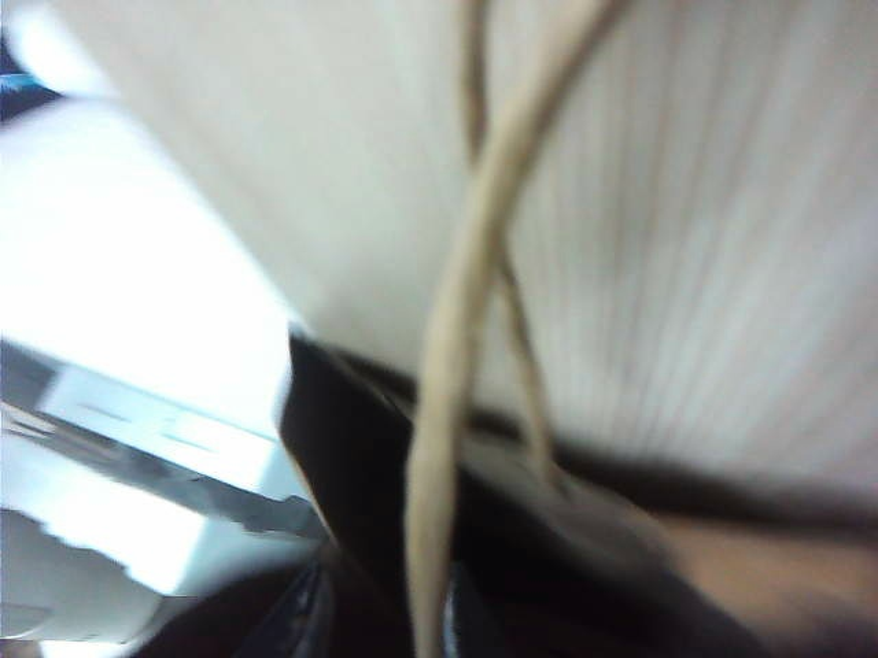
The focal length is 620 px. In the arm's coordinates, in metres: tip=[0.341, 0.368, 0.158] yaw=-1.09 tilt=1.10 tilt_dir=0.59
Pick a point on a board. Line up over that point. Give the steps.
Board: at (686, 204)
Spot straight below the gripper: (509, 647)
Offset right in the picture ≈ 0.045 m
Offset up in the picture ≈ 0.030 m
Picture right, in the arm's axes = (cos(yaw), sin(yaw)) = (cos(-1.09), sin(-1.09)) = (0.462, -0.887)
Picture up, in the arm's axes = (-sin(yaw), cos(yaw)) = (0.887, 0.462)
Move = offset right × picture right + offset up × picture up = 0.045 × (0.462, -0.887) + 0.030 × (0.887, 0.462) = (0.047, -0.026) m
New position = tip + move = (0.341, 0.368) + (0.047, -0.026) = (0.388, 0.342) m
Length of the move = √(0.047² + (-0.026)²) = 0.054 m
Lined up already (within 0.02 m)? 0.054 ≥ 0.02, so no
